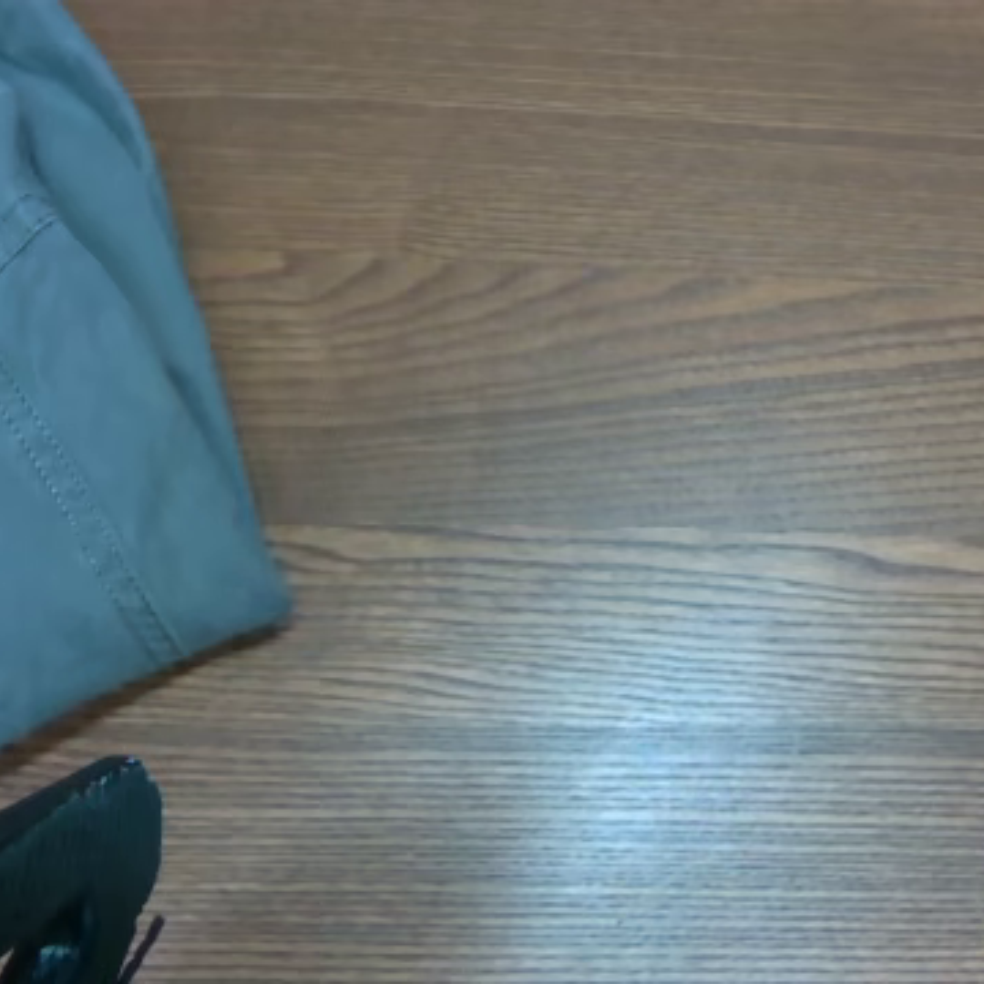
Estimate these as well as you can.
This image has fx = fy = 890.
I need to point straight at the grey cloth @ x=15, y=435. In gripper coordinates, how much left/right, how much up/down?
164 mm left, then 24 mm down
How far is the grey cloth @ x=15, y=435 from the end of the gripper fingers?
About 233 mm
